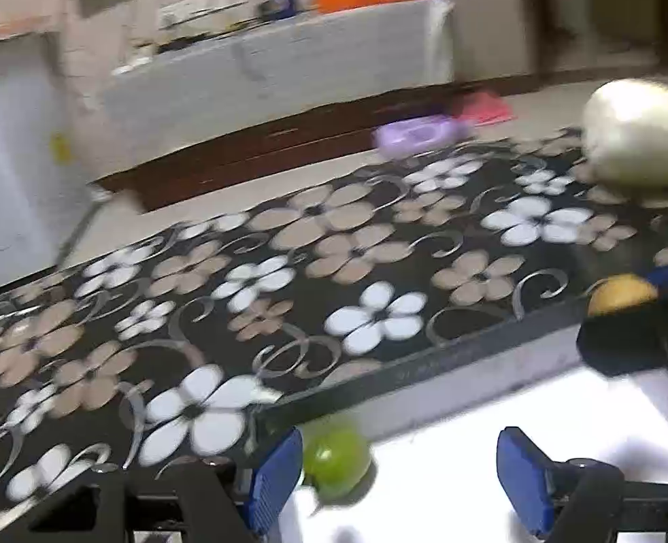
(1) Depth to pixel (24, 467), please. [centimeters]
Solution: 25.6 centimeters
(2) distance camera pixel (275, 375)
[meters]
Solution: 0.277 meters
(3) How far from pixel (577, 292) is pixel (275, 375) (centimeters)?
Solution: 18.0 centimeters
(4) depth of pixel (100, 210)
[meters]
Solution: 1.953 meters
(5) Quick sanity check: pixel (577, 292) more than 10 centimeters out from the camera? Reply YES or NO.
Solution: YES
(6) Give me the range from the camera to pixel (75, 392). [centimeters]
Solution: 30.5 centimeters
